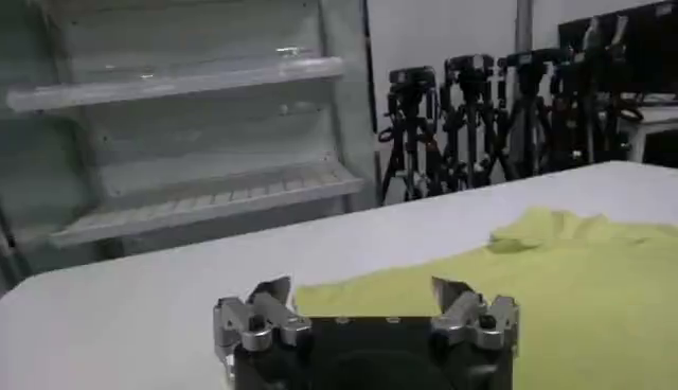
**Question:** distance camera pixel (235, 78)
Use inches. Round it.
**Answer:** Roughly 38 inches.

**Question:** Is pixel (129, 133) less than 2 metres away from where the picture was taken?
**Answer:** Yes.

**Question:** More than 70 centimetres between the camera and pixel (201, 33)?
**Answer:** Yes.

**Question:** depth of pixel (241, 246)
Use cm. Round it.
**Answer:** Roughly 58 centimetres.

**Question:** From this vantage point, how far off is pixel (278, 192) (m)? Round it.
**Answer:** Roughly 1.09 metres.

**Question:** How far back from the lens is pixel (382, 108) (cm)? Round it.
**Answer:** Roughly 162 centimetres.

